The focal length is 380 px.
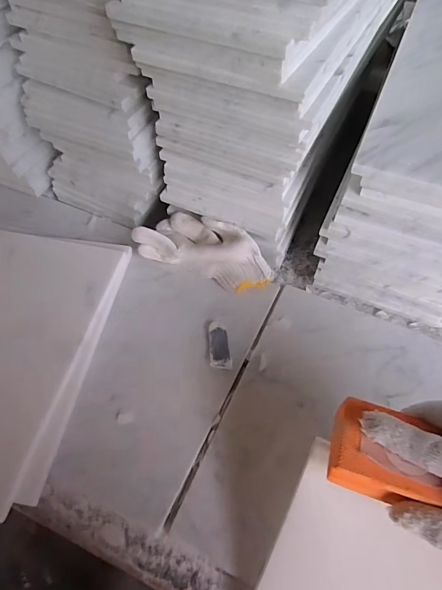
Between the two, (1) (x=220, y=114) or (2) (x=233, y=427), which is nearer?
(1) (x=220, y=114)

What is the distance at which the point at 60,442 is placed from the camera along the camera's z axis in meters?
0.384

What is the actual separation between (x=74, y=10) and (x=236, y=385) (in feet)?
1.322

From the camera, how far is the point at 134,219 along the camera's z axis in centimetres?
52.7

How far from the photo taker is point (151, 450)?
15.27 inches

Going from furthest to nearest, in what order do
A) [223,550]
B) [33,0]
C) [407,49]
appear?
[407,49], [33,0], [223,550]

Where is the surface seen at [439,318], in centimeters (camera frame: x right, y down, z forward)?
(25.6, 2.8, 44.8)

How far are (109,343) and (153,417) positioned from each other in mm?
100

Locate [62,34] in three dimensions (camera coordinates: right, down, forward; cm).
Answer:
(-16.1, -26.4, 38.6)

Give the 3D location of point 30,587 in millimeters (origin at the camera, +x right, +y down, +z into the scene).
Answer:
(-507, 777, 1016)

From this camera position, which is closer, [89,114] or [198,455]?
[198,455]

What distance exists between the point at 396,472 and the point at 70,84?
1.558 feet

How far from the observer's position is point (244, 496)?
1.185 feet

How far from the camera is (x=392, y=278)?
0.434 metres

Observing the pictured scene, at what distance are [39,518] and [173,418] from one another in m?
0.155

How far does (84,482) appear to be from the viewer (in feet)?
1.233

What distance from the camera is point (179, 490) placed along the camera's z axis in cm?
36.8

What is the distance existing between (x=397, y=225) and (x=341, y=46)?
0.542 feet

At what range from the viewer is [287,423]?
15.48 inches

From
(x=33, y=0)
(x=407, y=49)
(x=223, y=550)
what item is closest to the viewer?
(x=223, y=550)

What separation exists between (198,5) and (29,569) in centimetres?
130.7

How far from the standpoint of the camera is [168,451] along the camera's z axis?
1.269ft

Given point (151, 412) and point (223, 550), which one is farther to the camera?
point (151, 412)
